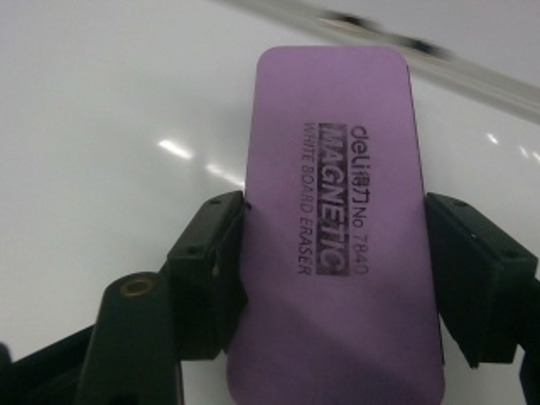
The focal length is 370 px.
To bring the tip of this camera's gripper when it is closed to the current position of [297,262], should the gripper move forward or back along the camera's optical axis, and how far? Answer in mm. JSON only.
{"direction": "back", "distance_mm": 26}

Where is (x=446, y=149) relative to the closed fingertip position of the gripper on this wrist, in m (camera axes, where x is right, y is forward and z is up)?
(0.052, 0.027, 0.029)

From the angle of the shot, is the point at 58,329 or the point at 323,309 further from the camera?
the point at 58,329

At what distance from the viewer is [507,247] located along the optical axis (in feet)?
0.22

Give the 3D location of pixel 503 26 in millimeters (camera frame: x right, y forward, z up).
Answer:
(117, 174, 88)

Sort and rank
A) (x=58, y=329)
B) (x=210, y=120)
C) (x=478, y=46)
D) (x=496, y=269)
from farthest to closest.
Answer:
1. (x=478, y=46)
2. (x=210, y=120)
3. (x=58, y=329)
4. (x=496, y=269)

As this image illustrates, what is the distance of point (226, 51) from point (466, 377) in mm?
153

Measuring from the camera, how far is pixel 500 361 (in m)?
0.07

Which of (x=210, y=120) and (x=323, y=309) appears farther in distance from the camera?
(x=210, y=120)

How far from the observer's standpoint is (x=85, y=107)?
0.501 feet

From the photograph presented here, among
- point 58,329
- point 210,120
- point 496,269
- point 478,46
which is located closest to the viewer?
point 496,269

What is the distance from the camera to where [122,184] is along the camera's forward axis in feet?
0.45

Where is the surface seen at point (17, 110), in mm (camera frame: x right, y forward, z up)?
(-101, 153, 37)

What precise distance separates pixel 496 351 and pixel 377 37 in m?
0.14

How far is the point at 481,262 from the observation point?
6.7 centimetres

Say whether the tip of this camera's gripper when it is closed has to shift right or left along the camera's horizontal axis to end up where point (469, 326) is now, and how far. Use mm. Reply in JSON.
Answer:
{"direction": "right", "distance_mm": 24}

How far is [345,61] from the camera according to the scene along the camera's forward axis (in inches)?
4.05

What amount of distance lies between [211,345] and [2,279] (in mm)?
91

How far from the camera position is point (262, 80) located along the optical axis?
10.4 centimetres

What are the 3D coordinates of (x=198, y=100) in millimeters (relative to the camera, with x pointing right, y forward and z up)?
(-29, 152, 42)

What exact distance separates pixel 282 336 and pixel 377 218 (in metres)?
0.04

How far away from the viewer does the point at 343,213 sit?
8.7 cm

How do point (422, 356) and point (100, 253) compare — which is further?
point (100, 253)

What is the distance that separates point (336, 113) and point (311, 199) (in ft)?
0.09

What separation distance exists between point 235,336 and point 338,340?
0.075ft

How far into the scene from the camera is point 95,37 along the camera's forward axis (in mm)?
168

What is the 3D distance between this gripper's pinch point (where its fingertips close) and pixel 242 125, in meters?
0.06
